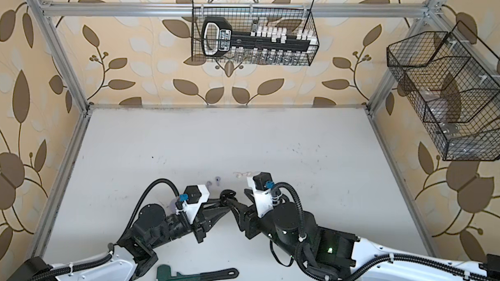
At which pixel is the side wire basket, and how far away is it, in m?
(452, 88), 0.816 m
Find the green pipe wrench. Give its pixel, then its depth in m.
(163, 280), 0.801 m
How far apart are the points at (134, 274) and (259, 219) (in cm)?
28.2
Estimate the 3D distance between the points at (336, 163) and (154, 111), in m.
0.710
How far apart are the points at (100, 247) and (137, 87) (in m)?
0.720
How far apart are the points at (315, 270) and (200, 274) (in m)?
0.369
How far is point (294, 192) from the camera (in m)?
0.506
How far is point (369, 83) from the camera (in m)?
1.173
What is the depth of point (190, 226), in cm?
69.3
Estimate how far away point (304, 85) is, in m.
1.179
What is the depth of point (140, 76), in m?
1.147
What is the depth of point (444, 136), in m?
0.647
